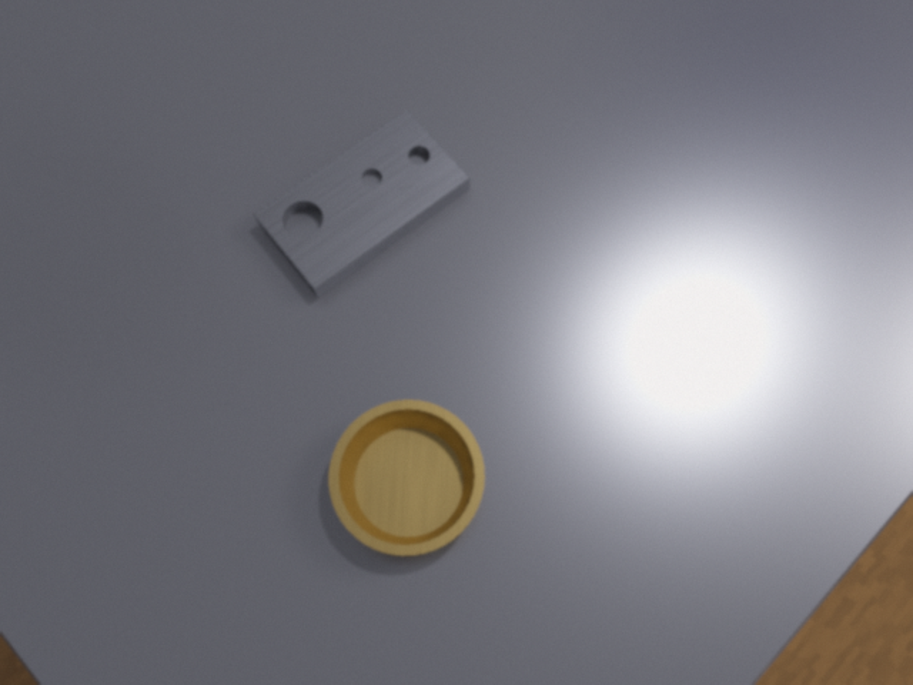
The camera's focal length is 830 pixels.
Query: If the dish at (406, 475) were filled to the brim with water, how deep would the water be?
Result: 1.7 cm
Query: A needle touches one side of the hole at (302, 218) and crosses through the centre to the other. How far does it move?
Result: 2.1 cm
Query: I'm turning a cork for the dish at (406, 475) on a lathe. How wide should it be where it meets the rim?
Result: 6.3 cm
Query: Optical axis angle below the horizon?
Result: 71 degrees
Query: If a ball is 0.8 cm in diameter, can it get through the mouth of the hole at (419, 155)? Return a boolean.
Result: true
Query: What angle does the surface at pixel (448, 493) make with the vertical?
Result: 90 degrees
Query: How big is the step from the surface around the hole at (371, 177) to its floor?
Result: 0.5 cm
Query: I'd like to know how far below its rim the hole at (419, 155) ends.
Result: 0.7 cm
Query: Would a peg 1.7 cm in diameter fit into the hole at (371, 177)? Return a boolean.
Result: false
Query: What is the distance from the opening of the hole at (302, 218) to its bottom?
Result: 0.9 cm
